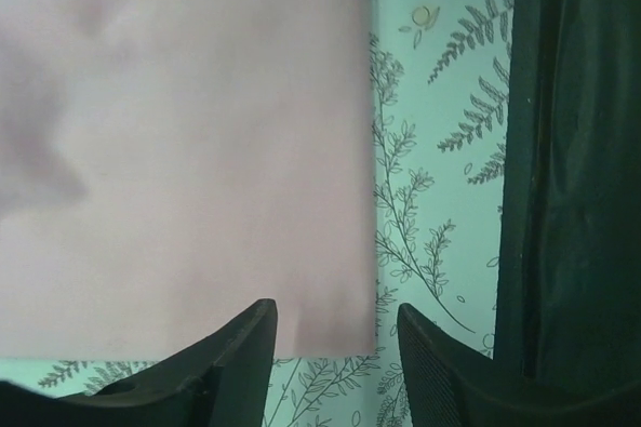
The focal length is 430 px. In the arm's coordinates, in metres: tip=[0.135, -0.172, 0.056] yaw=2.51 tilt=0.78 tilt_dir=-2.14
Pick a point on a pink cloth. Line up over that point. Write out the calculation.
Pink cloth: at (186, 152)
Spot straight below the gripper: (341, 288)
Gap right in the picture ≈ -0.072 m
Gap up in the picture ≈ 0.061 m
Picture right, in the arm's axes = (cos(yaw), sin(yaw)) = (cos(2.51), sin(2.51)) = (-0.807, 0.590)
Picture up, in the arm's axes = (-sin(yaw), cos(yaw)) = (-0.590, -0.807)
Move = gap right × picture right + gap up × picture up = -0.072 × (-0.807, 0.590) + 0.061 × (-0.590, -0.807) = (0.022, -0.092) m
Goal = tip + move = (0.135, -0.172) + (0.022, -0.092) = (0.157, -0.264) m
Length of the move = √(0.022² + (-0.092)²) = 0.095 m
Lined up already (within 0.02 m)? 0.095 ≥ 0.02, so no
